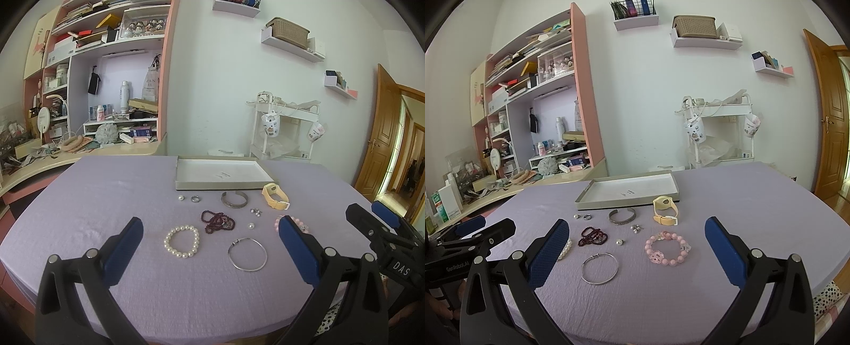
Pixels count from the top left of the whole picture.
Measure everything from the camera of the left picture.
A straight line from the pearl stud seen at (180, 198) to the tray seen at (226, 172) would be 204 mm long.
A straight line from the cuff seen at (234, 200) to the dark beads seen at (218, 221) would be 92 mm long.
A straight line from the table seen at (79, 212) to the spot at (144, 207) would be 170 mm long.
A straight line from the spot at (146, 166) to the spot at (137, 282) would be 405 mm long.
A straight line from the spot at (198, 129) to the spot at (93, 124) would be 700 mm long.
